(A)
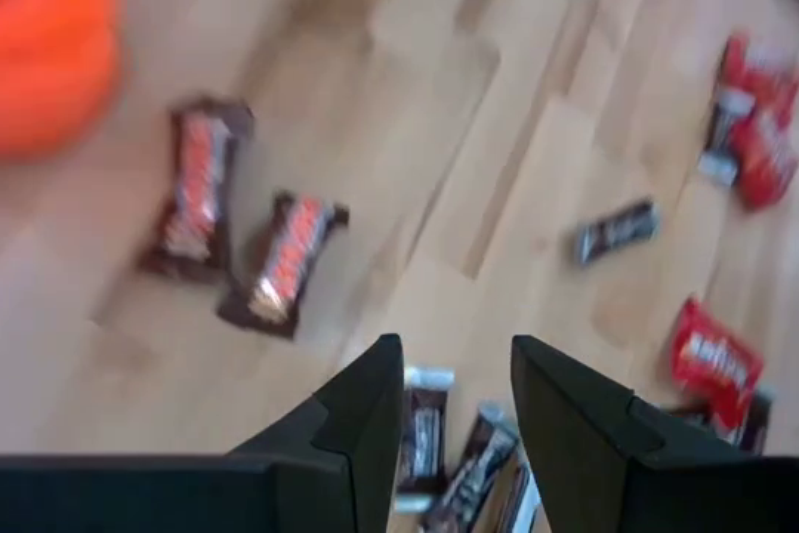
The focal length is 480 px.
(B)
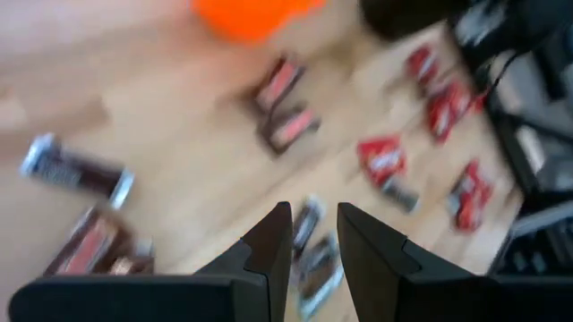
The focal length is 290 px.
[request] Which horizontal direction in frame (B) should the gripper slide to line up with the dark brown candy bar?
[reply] left
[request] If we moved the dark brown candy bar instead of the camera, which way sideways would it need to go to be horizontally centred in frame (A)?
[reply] right
